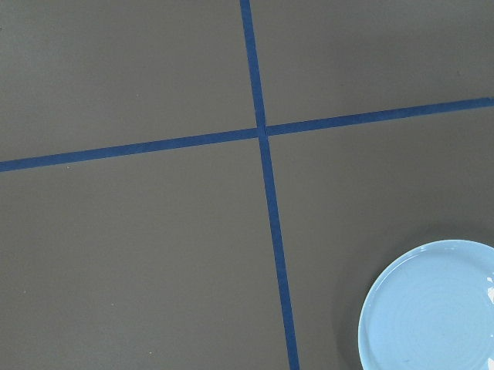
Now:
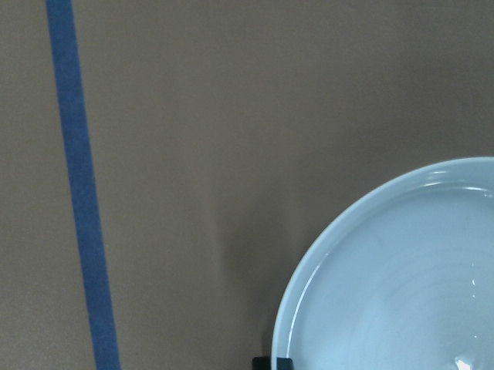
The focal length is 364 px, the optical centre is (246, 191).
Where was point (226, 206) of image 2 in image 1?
[326, 265]
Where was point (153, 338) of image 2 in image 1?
[296, 324]
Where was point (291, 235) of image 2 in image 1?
[355, 277]
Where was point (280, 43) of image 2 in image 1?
[347, 193]
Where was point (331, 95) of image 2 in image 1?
[371, 214]
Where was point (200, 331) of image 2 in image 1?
[316, 321]
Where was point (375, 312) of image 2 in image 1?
[396, 312]
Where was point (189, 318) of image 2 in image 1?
[312, 315]
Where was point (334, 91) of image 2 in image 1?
[372, 212]
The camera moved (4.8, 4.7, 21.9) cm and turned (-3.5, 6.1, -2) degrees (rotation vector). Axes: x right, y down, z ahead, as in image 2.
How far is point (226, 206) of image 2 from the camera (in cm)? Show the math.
Match in image 1: (326, 265)
Lens distortion: small
With the camera's turn undone = (326, 265) rotated by (3.5, -6.1, 2) degrees = (283, 243)
Disparity in x = 283 − 226 = 57 px
Pixels from centre = 283 − 246 = 37 px
Depth = (focal length × move right − pixels from centre × move ahead) ÷ disparity = (364 × 4.8 − 37 × 21.9) ÷ 57 = (1747.2 − 810.3) ÷ 57 = 936.9 ÷ 57 = 16.4 cm
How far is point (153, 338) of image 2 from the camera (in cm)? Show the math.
Match in image 1: (296, 324)
Lens distortion: small
With the camera's turn undone = (296, 324) rotated by (3.5, -6.1, 2) degrees = (252, 299)
Disparity in x = 252 − 153 = 99 px
Pixels from centre = 252 − 246 = 6 px
Depth = (focal length × move right − pixels from centre × move ahead) ÷ disparity = (364 × 4.8 − 6 × 21.9) ÷ 99 = (1747.2 − 131.4) ÷ 99 = 1615.8 ÷ 99 = 16.3 cm
